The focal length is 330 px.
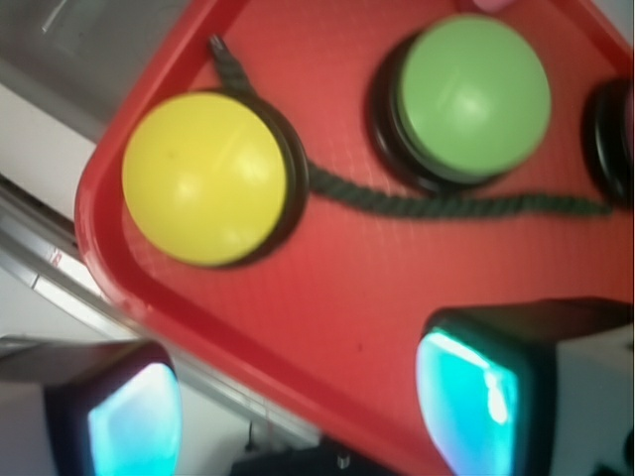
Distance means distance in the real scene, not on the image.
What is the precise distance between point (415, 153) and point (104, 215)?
0.143 meters

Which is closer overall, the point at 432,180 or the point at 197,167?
the point at 197,167

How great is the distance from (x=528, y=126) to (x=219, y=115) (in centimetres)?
12.8

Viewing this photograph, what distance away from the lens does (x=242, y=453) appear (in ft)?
0.573

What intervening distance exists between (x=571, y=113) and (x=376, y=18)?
118 millimetres

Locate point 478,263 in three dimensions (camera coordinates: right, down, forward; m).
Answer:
(0.093, 0.011, 0.170)

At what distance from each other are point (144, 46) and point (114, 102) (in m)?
0.031

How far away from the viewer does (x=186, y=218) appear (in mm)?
123

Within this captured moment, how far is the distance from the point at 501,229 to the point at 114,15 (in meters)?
0.227

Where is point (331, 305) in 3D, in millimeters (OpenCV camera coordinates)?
(15, 32, 168)

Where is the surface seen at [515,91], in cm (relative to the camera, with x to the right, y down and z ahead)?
(9.0, -6.4, 13.1)

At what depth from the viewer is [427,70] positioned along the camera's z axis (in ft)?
0.427

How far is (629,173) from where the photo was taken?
0.505ft

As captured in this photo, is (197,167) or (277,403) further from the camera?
(277,403)

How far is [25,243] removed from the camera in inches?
5.84

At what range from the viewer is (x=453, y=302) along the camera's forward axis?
171 millimetres

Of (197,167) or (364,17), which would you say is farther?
(364,17)

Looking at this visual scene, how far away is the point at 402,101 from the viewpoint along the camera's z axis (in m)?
0.133

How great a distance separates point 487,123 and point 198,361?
0.169 m

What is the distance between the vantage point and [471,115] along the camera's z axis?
0.131 metres

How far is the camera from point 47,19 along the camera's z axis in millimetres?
150
